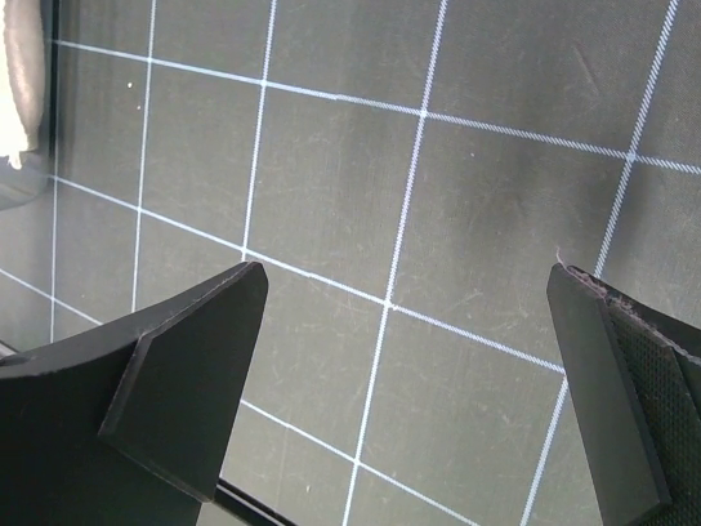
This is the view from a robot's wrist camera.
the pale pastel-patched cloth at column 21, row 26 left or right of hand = left
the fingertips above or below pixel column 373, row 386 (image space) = above
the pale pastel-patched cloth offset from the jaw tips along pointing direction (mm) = 249
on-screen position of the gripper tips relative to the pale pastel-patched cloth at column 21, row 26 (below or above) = below
